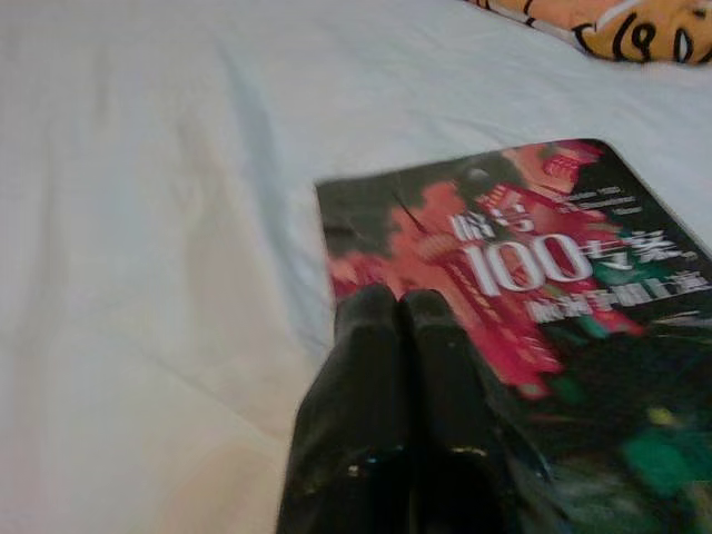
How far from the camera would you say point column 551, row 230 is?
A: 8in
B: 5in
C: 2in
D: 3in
A
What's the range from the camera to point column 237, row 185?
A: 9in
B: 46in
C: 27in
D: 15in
A
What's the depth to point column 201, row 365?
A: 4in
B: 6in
B
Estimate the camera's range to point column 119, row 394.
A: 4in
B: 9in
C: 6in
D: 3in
C
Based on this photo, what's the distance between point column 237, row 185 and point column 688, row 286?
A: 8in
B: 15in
A
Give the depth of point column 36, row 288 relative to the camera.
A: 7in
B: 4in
A
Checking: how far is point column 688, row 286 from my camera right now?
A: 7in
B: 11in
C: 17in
A
